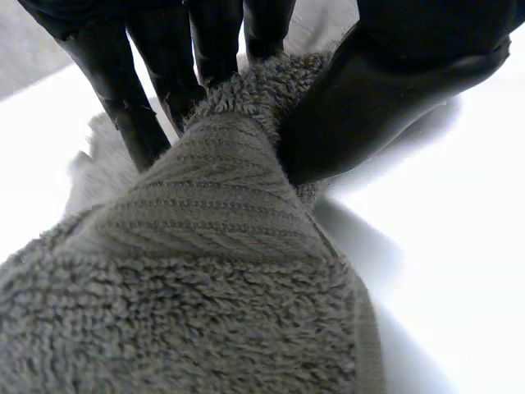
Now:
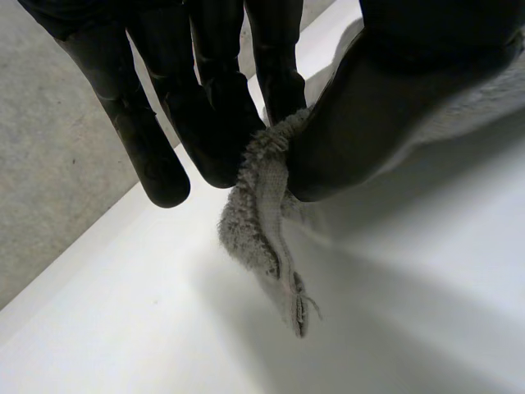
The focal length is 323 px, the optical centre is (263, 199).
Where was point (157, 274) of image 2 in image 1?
[50, 130]
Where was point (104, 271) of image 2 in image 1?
[10, 126]
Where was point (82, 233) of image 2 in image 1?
[1, 99]
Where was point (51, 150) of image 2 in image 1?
out of view
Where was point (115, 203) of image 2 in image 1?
[40, 80]
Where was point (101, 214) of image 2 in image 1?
[24, 87]
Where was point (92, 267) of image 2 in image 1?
[1, 123]
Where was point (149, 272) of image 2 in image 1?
[45, 129]
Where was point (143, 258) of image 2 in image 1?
[45, 120]
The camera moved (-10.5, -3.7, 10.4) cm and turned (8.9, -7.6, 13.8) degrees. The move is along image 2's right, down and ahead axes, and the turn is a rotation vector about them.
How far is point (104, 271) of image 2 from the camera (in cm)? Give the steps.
In image 1: (10, 126)
Lens distortion: small
Without the rotation = (10, 126) rotated by (-8.9, 7.6, -13.8) degrees = (71, 232)
Disparity in y = 232 - 271 = -39 px
Pixels from centre = 232 - 199 = 33 px
Depth = (focal length · move down - pixels from centre · move ahead) / disparity = (323 · (-3.7) - 33 · 10.4) / (-39) = (-1195.1 - 343.2) / (-39) = -1538.3 / (-39) = 39.4 cm
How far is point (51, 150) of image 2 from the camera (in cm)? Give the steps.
In image 1: out of view, so can't triangulate
Estimated depth ≈ 52.5 cm
